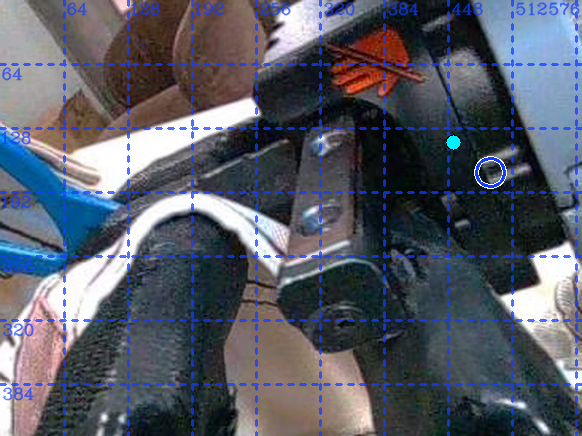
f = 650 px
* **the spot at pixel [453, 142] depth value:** 10.8 cm
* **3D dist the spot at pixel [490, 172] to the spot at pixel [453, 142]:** 0.8 cm
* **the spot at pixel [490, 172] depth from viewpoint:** 10.9 cm
